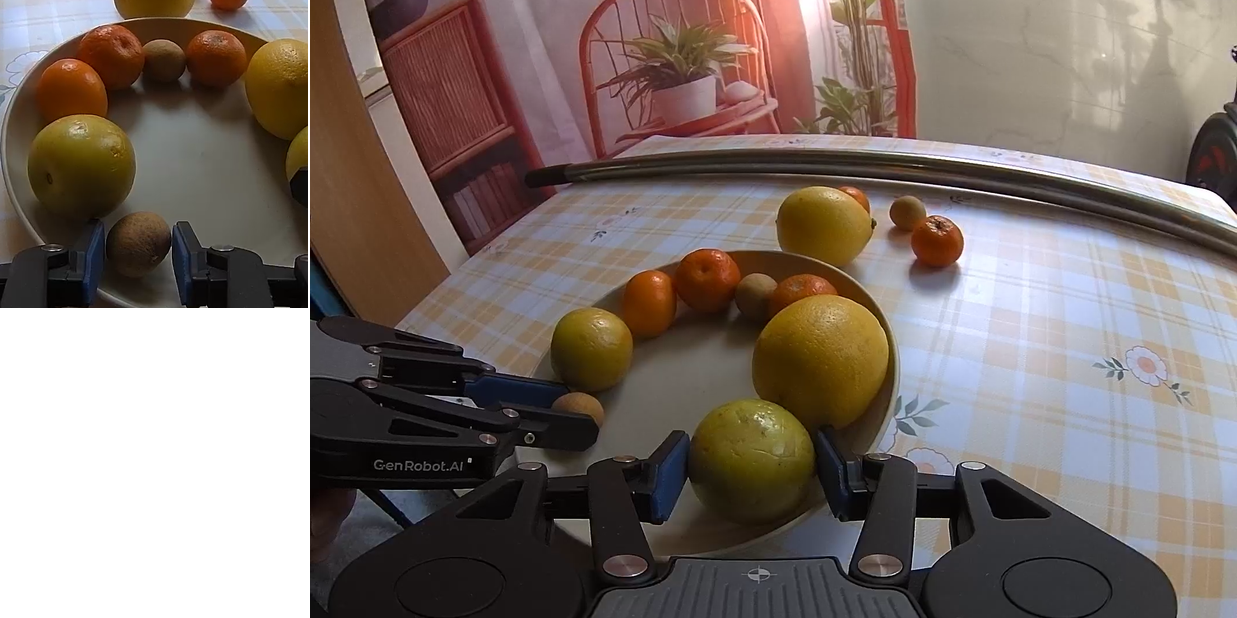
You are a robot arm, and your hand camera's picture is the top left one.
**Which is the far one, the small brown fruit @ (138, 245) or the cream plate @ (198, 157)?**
the cream plate

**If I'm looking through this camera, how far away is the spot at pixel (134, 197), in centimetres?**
about 20.1 cm

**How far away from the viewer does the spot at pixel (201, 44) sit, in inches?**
about 9.4 in

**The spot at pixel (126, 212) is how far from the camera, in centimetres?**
about 19.4 cm

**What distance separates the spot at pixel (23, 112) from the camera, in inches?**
about 7.8 in

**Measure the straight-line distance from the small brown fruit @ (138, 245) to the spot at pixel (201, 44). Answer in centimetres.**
about 14.2 cm

